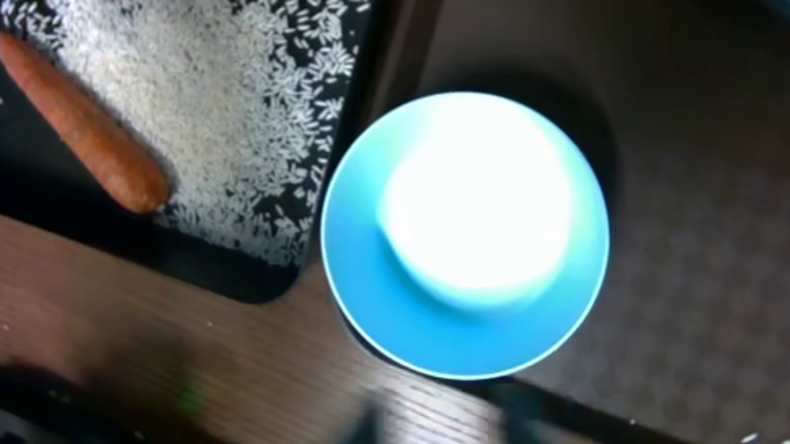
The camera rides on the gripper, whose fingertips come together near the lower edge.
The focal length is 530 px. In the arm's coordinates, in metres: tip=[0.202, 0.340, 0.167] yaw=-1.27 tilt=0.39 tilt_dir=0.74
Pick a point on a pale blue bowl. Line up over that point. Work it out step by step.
Pale blue bowl: at (459, 345)
Where the gripper would land: (491, 281)
Offset right in the image: about -0.013 m
Offset up in the image: about -0.026 m
Image right, in the arm's axes = (cos(yaw), sin(yaw)) = (cos(-1.27), sin(-1.27)) = (0.296, -0.955)
Image up, in the arm's axes = (-sin(yaw), cos(yaw)) = (0.955, 0.296)
Move = offset right * image right + offset up * image up = -0.013 * (0.296, -0.955) + (-0.026) * (0.955, 0.296) = (-0.029, 0.005) m
Goal = tip + move = (0.202, 0.340) + (-0.029, 0.005) = (0.173, 0.345) m
Length of the move = sqrt((-0.029)^2 + 0.005^2) = 0.029 m
Lined up before the move (within 0.02 m)? 0.029 >= 0.02, so no
